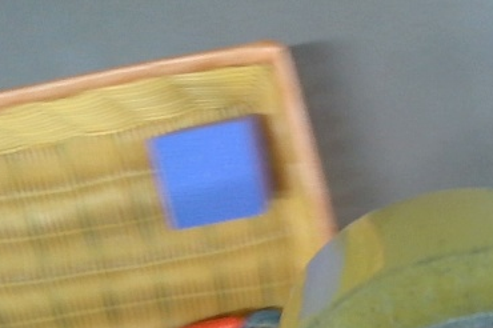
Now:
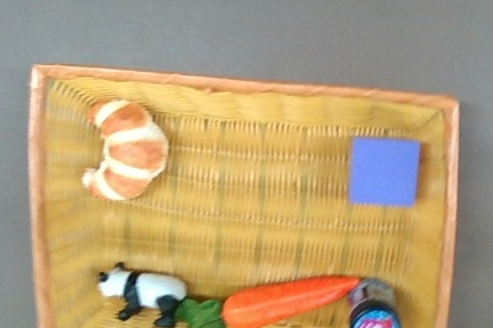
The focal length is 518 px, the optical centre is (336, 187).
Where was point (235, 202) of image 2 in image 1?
[60, 253]
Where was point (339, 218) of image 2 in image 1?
[197, 241]
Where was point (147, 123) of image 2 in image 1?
out of view
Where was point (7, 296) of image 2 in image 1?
out of view
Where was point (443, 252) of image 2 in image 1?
hidden
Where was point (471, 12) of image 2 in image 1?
out of view
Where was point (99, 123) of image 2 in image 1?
out of view
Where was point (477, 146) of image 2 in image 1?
[356, 96]
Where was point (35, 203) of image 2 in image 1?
out of view
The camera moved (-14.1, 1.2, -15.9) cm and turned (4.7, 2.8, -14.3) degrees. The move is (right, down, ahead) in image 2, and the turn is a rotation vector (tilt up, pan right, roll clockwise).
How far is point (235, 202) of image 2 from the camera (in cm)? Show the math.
Match in image 1: (60, 253)
Lens distortion: small
Corrected for the turn = (60, 253) rotated by (-4.7, -2.8, 14.3) degrees = (11, 222)
Shift in x = 11 - 235 = -224 px
Pixels from centre = 11 - 336 = -325 px
Depth = (focal length · move right - pixels from centre · move ahead) / shift = (518 · (-14.1) - (-325) · (-15.9)) / (-224) = (-7303.8 - 5167.5) / (-224) = -12471.3 / (-224) = 55.7 cm
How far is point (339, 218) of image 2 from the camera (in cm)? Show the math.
Match in image 1: (197, 241)
Lens distortion: small
Corrected for the turn = (197, 241) rotated by (-4.7, -2.8, 14.3) degrees = (154, 245)
Shift in x = 154 - 339 = -185 px
Pixels from centre = 154 - 336 = -182 px
Depth = (focal length · move right - pixels from centre · move ahead) / shift = (518 · (-14.1) - (-182) · (-15.9)) / (-185) = (-7303.8 - 2893.8) / (-185) = -10197.6 / (-185) = 55.1 cm
